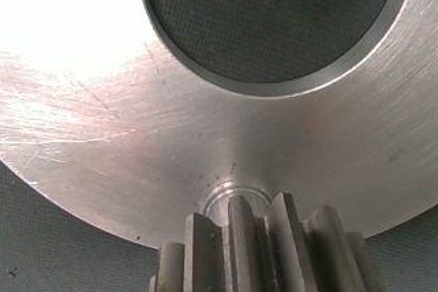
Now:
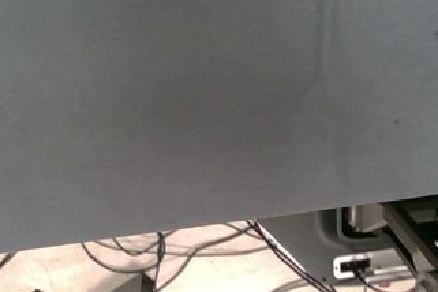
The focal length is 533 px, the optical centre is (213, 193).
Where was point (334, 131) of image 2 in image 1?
out of view
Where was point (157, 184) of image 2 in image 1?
out of view
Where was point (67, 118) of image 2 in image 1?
out of view
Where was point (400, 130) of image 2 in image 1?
out of view
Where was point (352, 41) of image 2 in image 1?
out of view
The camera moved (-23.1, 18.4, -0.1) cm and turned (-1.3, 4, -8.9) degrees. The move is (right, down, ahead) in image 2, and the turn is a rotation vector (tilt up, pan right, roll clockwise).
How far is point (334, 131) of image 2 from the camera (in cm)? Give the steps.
Same point in image 1: out of view, so can't triangulate
Depth by eye ≈ 23.1 cm
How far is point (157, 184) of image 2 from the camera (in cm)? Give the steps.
Same point in image 1: out of view, so can't triangulate
Depth by eye ≈ 24.2 cm
